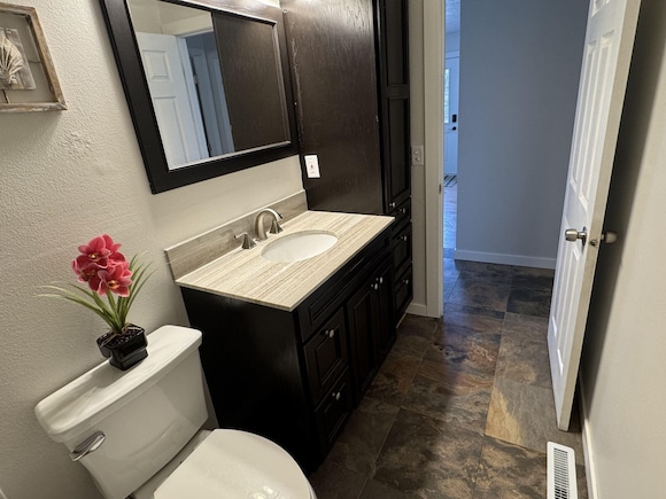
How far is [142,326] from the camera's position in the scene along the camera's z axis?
1288 mm

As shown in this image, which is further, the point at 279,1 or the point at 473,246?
the point at 473,246

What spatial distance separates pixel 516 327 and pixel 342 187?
55.3 inches

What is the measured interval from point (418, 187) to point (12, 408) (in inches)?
76.3

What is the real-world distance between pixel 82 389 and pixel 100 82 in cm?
90

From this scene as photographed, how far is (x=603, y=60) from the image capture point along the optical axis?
1192 mm

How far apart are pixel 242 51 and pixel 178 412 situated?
56.4 inches

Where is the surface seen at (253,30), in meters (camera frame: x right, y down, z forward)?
(-0.35, -0.97, 1.58)

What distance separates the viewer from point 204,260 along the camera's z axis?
4.85ft

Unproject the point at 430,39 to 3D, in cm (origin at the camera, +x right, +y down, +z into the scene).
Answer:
(50, -108, 181)

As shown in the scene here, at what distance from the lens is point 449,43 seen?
18.5ft

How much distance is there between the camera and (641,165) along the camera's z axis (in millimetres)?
1042

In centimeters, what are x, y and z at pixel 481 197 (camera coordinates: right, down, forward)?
(124, -43, 295)

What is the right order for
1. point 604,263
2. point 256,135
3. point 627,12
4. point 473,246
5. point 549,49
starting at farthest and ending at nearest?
point 473,246, point 549,49, point 256,135, point 604,263, point 627,12

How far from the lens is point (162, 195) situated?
131 cm

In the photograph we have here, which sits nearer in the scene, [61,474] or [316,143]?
[61,474]

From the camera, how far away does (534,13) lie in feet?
7.70

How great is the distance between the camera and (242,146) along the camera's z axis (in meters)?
1.61

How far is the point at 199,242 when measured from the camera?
144 cm

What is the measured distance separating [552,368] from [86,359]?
1.98 m

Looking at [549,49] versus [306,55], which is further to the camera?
[549,49]

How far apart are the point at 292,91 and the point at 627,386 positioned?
5.81ft

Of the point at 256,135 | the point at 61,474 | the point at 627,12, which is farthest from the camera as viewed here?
the point at 256,135
